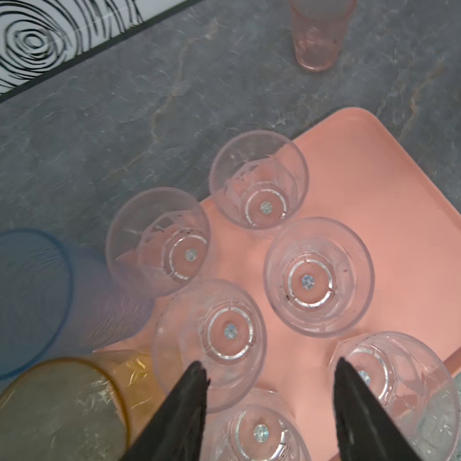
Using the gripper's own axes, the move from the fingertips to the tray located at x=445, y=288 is 18 centimeters right, 12 centimeters down and 17 centimeters forward.
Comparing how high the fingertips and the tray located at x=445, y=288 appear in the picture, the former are lower.
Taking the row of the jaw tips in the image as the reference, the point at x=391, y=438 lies below it.
